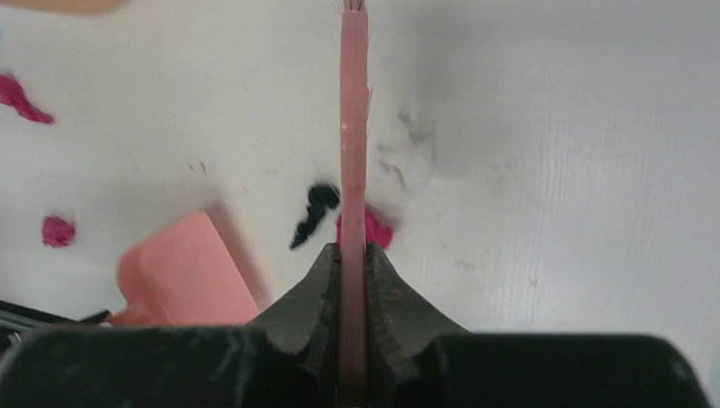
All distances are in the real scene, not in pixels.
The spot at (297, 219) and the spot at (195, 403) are 40 centimeters apart.
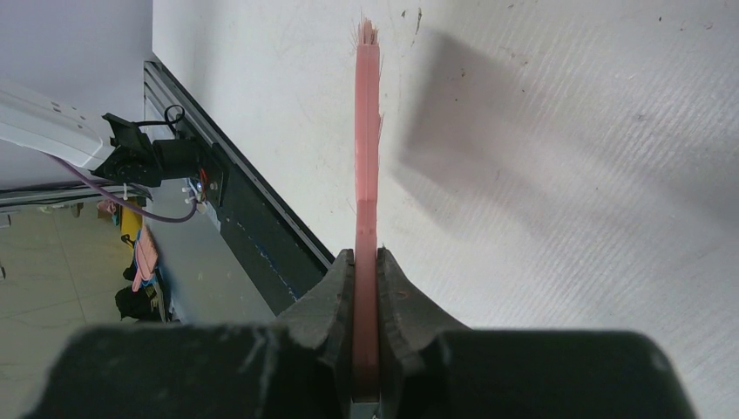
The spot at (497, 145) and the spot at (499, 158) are 1 centimeter apart.
